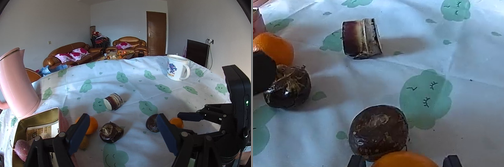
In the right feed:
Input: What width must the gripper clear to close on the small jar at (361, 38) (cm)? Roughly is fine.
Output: 4 centimetres
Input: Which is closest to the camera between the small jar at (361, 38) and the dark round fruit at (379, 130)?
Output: the dark round fruit
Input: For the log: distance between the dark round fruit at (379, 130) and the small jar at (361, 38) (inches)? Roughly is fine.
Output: 4 inches
